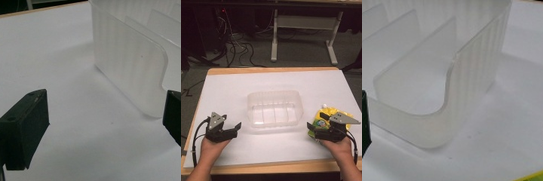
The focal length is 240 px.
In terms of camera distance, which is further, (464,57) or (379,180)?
(379,180)

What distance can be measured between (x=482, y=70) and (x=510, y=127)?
0.190 feet

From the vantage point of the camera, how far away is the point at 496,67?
10.17 inches

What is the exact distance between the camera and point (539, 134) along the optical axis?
0.704 ft

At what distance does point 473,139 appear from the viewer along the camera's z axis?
0.214 metres

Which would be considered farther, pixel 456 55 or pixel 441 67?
pixel 441 67

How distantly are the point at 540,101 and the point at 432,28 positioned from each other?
0.148m

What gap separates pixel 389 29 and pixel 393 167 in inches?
6.19

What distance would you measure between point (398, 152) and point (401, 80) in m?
0.067

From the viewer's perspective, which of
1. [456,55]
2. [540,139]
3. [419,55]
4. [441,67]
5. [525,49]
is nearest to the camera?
[456,55]

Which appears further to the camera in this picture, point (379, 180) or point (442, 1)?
point (442, 1)

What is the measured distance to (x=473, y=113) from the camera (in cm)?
23.7

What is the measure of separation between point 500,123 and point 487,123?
0.011 metres

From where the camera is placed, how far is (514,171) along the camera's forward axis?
7.45 inches

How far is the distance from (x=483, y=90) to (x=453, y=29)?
0.077 metres

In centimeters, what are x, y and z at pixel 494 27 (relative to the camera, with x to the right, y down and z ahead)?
(3.4, -5.1, 19.7)

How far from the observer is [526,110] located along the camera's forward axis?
0.237 metres

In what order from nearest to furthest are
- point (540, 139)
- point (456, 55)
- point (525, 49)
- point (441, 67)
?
point (456, 55) → point (540, 139) → point (441, 67) → point (525, 49)

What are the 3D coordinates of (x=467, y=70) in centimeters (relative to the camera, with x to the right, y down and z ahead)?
(1.1, -1.5, 18.1)

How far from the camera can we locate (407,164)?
7.73 inches

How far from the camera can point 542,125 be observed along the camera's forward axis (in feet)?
0.729

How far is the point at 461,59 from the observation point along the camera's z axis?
160mm

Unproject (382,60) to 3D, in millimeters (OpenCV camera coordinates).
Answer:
(-82, -35, 281)
